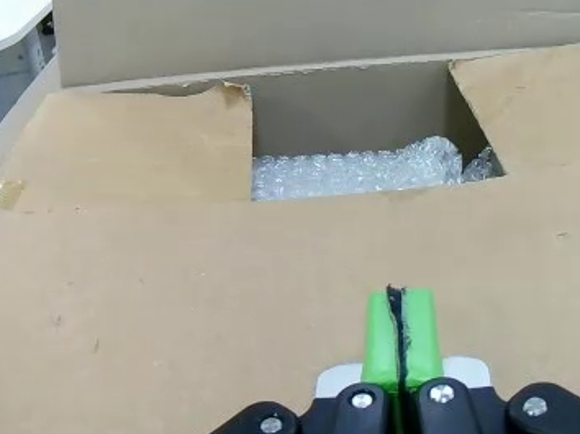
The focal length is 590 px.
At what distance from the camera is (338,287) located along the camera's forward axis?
7.38 inches

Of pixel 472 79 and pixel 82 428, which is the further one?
pixel 472 79

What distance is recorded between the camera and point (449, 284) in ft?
0.60

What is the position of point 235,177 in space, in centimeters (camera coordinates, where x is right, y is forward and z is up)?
(-2.4, 25.6, 1.7)

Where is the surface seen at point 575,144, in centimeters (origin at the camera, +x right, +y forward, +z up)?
(12.8, 24.4, 3.1)

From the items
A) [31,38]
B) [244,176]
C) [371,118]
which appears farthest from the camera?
[31,38]

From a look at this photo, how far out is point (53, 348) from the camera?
0.577 ft

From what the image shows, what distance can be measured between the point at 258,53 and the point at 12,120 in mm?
332

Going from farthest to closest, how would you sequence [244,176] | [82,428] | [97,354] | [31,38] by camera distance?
1. [31,38]
2. [244,176]
3. [97,354]
4. [82,428]

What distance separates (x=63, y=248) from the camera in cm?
21.5

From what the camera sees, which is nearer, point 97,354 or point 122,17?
point 97,354

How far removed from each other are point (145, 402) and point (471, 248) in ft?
0.38

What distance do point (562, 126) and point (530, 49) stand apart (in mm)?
96

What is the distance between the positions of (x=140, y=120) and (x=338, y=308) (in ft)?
0.56

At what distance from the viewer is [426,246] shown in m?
0.20

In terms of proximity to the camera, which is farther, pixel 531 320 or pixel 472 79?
pixel 472 79

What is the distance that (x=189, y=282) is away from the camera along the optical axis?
0.642 feet

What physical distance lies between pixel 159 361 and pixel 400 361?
0.259 feet

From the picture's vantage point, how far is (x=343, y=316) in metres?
0.18

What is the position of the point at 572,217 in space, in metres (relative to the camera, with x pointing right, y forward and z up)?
(0.103, 0.201, -0.002)

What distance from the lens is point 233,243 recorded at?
0.688 ft

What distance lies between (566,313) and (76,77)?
0.995ft

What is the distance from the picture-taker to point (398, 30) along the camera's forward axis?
0.33 m
